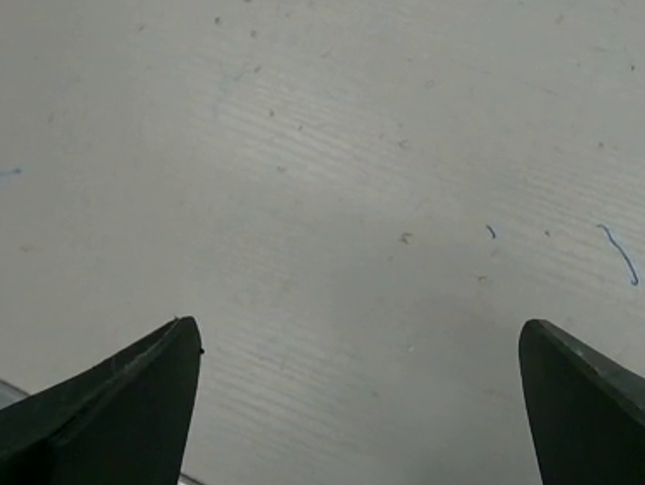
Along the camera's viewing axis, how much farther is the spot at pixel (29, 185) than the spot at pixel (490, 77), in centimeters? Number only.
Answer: 6
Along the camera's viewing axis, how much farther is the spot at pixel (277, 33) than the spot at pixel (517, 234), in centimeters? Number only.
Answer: 4
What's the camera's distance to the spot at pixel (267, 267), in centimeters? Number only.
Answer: 26
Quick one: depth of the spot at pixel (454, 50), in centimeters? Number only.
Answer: 25
